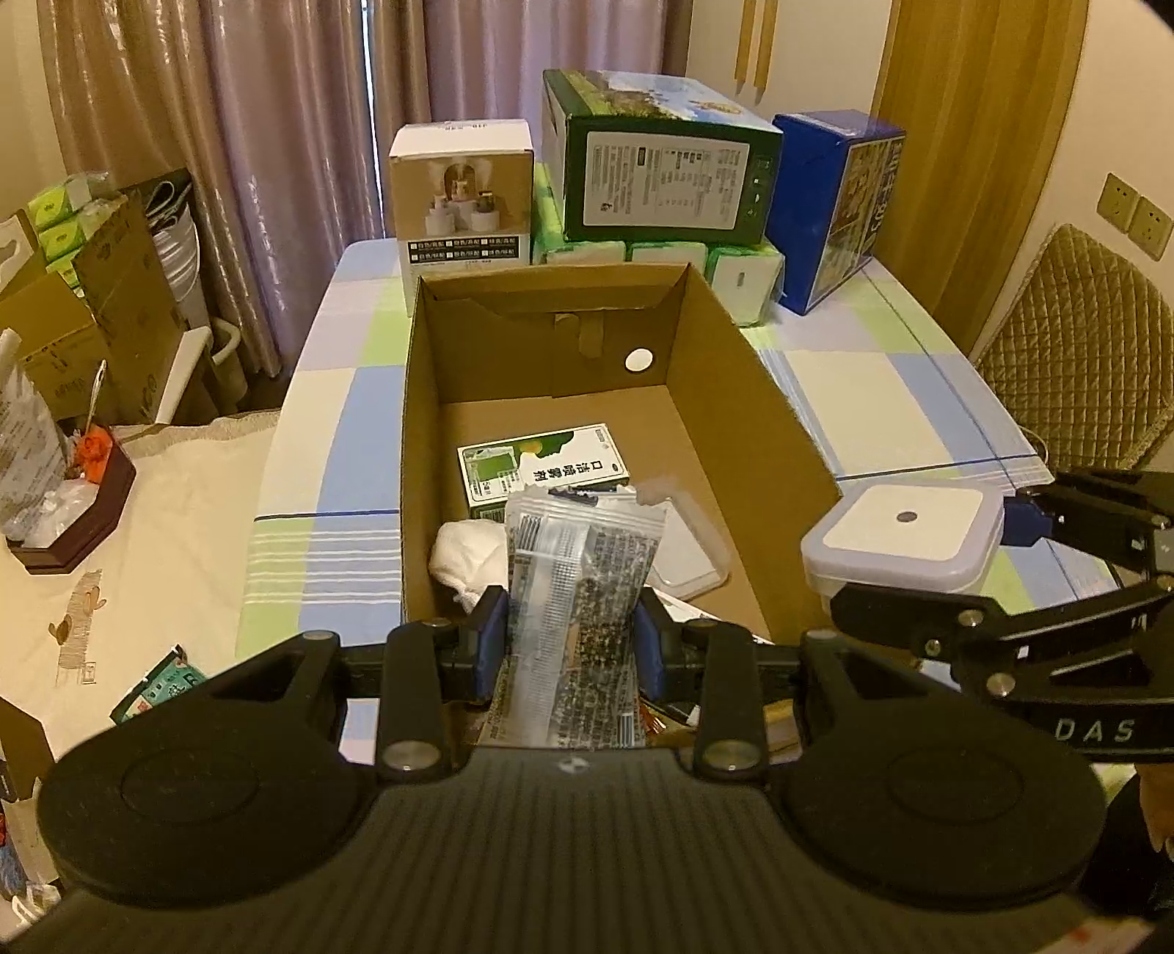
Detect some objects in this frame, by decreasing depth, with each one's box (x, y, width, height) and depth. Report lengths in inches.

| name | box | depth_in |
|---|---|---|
| open cardboard box | [401, 263, 438, 381] | 18.3 |
| blue box | [766, 110, 139, 204] | 18.3 |
| white brown box | [389, 120, 144, 194] | 18.0 |
| dark green box | [542, 70, 240, 175] | 16.8 |
| green white medicine box | [457, 423, 172, 99] | 15.6 |
| white crumpled tissue | [429, 520, 79, 93] | 12.0 |

